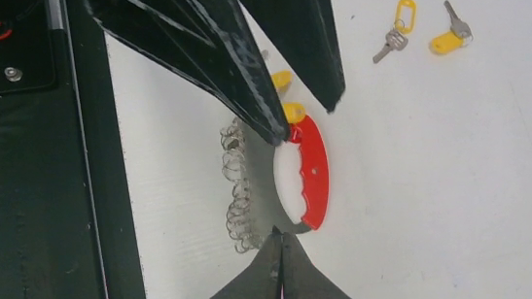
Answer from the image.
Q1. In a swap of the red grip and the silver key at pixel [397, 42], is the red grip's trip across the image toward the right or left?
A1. Right

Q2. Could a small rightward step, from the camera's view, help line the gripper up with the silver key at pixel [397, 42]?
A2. Yes

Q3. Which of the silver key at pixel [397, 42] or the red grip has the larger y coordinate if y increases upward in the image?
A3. The silver key

